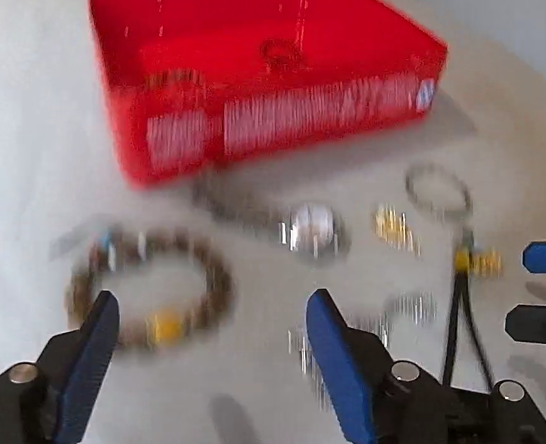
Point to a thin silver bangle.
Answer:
[439,186]

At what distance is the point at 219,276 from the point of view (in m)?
0.189

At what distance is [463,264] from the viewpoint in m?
0.208

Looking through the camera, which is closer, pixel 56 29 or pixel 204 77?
pixel 204 77

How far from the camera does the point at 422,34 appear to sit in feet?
0.905

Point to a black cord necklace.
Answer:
(461, 322)

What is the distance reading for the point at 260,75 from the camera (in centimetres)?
20.0

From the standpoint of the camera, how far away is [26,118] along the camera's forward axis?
0.258 m

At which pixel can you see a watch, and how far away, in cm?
(310,230), 21.2 cm

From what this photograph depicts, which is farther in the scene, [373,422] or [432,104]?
[432,104]

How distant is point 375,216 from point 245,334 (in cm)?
10.8

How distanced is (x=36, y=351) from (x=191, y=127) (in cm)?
14.4

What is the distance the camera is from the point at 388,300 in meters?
0.195

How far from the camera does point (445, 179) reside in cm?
25.9

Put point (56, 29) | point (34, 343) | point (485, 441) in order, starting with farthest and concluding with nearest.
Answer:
point (56, 29) > point (34, 343) > point (485, 441)

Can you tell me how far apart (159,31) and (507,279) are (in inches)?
15.17

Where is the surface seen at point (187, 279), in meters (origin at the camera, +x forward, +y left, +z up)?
(0.191, 0.043, -0.029)

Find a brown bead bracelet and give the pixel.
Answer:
(150,290)

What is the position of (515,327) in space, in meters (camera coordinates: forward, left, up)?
(0.146, -0.111, -0.049)

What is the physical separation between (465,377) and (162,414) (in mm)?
147

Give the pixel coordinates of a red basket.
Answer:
(275, 120)

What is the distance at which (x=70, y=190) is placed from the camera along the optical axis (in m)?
0.217
